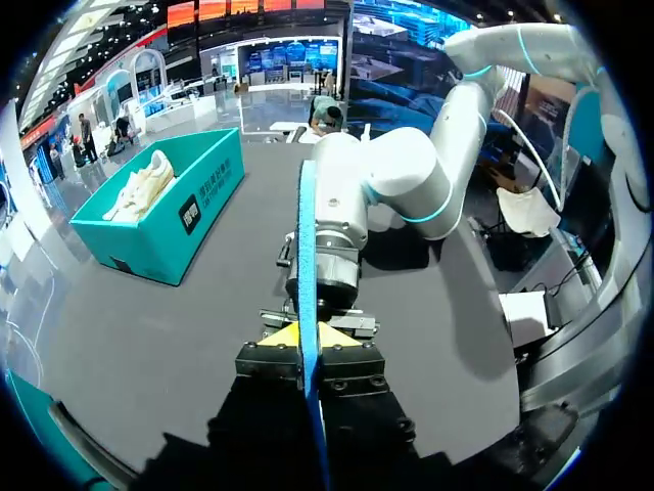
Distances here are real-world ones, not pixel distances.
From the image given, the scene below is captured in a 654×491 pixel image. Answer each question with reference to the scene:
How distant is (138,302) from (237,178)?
1.249ft

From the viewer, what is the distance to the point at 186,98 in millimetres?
3448

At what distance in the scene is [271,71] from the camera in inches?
181.38

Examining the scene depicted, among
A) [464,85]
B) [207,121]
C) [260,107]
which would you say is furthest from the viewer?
[260,107]

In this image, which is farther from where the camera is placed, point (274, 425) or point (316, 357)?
point (316, 357)

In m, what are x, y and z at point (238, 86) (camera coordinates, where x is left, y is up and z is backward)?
(2.328, 4.546, -4.674)

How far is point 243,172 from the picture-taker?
21.50 inches

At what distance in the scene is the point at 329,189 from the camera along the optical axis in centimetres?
26.4

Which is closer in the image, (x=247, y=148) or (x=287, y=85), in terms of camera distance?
(x=247, y=148)

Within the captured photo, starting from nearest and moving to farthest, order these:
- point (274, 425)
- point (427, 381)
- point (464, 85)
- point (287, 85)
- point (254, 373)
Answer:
1. point (274, 425)
2. point (254, 373)
3. point (427, 381)
4. point (464, 85)
5. point (287, 85)

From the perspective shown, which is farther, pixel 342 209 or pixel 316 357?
pixel 342 209

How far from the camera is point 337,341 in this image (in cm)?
9.3

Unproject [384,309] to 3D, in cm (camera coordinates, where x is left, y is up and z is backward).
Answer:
(-10.0, -9.9, -31.2)

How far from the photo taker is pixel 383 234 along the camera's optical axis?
0.423m

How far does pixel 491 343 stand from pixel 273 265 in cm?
41.1

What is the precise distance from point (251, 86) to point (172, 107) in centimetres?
255.7

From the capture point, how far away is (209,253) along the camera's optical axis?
370 mm

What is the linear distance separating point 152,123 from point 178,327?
17.695ft

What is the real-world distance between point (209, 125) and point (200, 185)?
4.181 m

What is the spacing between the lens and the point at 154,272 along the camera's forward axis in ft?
0.953

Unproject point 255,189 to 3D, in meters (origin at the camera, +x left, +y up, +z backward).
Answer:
(0.159, 0.137, -0.514)

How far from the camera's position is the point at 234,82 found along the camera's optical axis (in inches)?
181.89

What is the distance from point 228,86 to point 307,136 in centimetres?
429.1
